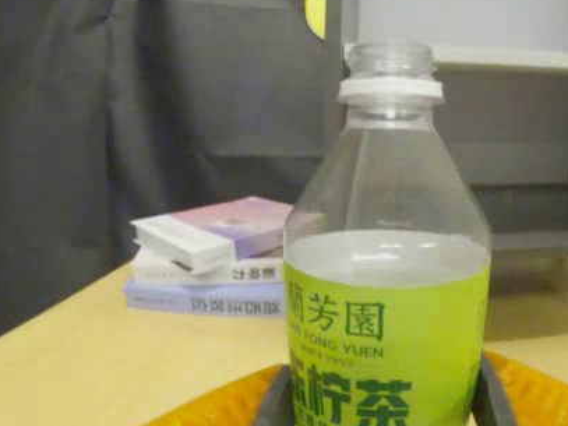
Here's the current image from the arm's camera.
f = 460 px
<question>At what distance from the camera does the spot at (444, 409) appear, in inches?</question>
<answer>Looks like 4.3 in.</answer>
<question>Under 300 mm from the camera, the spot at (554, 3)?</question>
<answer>nope</answer>
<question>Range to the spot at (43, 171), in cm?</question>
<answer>Estimated at 88.6 cm.</answer>
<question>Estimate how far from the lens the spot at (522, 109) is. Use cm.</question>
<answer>It's roughly 58.8 cm from the lens.</answer>
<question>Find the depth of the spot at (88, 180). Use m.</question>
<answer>0.995 m or so.</answer>
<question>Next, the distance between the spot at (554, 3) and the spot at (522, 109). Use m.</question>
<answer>Best guess: 0.220 m.</answer>
